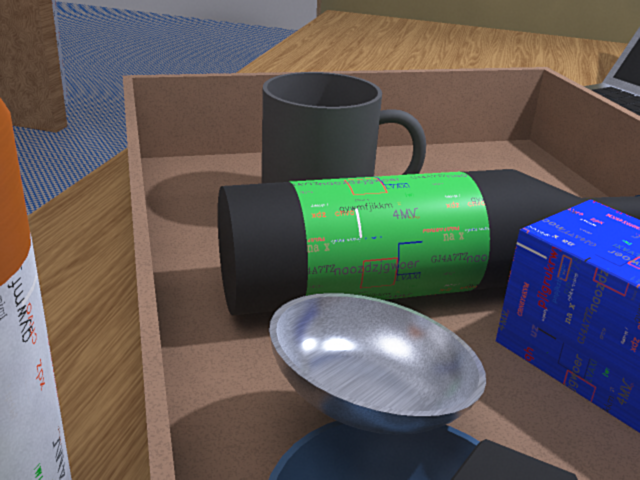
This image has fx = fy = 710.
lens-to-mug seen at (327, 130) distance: 47.8 cm
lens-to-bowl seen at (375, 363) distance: 33.9 cm
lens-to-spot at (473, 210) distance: 41.4 cm
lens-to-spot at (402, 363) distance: 34.0 cm
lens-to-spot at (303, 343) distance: 32.9 cm
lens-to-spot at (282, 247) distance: 38.3 cm
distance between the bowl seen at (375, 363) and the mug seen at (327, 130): 19.4 cm
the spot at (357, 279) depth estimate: 40.1 cm
